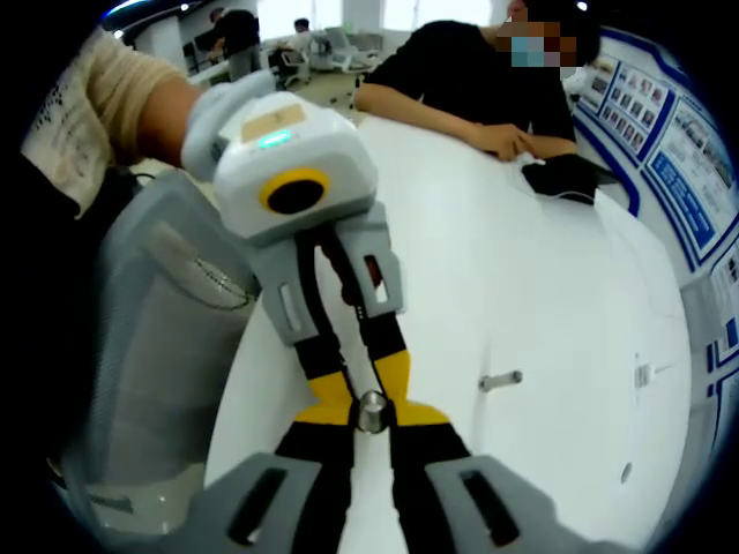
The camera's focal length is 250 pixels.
How far does the spot at pixel (x=433, y=192) sit from the spot at pixel (x=336, y=388) (centimetres)? Format: JSON
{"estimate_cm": 30.1}
Which one is more in the foreground, the spot at pixel (x=557, y=151) or the spot at pixel (x=336, y=388)? Format: JSON
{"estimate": "spot at pixel (x=336, y=388)"}
What's the z-distance of the spot at pixel (x=214, y=234) from the camera (centimetres)? Format: JSON
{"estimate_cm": 19.1}
